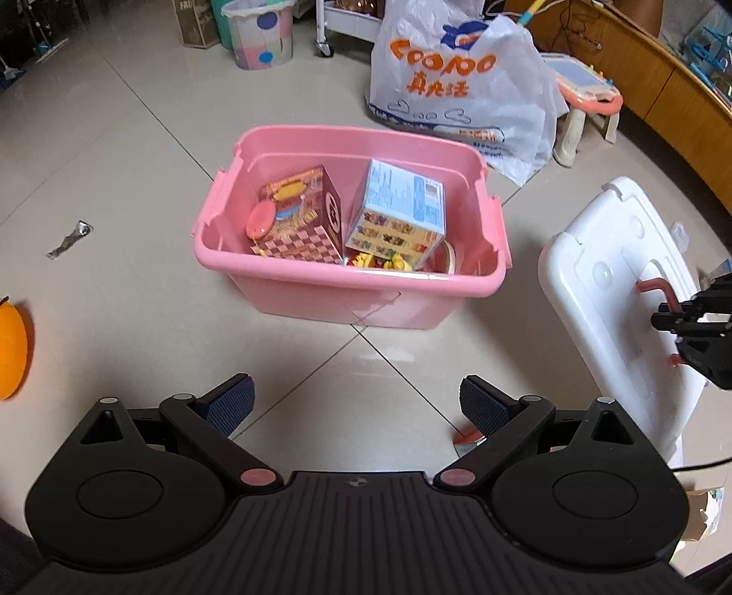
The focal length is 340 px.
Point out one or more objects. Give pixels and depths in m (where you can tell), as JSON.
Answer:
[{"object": "checkered box", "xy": [302, 220], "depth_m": 0.339}, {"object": "printed white plastic bag", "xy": [458, 92], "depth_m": 0.469}, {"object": "small pink drawing table", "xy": [586, 92], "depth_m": 0.488}, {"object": "wooden cabinet", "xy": [664, 78]}, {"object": "blue-topped box", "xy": [398, 211], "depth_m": 0.342}, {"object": "pink storage bin", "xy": [284, 275], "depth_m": 0.262}]

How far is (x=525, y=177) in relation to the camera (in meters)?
0.543

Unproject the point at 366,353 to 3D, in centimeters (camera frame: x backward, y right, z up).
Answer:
(-39.8, 1.1, -6.7)

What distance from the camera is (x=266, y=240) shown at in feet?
1.120

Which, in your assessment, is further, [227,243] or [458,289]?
[227,243]

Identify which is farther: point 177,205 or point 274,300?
point 177,205

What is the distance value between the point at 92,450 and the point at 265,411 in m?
0.324

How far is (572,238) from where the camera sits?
0.242 metres

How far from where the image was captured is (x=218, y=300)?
417 mm

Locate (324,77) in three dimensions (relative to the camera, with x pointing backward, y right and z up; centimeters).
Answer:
(-67.7, -7.8, 51.7)

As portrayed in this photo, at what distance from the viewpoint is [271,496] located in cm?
5.4

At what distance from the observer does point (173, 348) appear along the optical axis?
1.265ft

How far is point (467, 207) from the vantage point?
0.354m

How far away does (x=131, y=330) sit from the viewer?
1.286ft

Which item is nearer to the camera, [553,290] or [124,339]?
[553,290]

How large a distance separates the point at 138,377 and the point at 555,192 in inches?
29.28

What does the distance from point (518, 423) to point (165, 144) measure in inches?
28.89

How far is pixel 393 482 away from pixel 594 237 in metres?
0.287
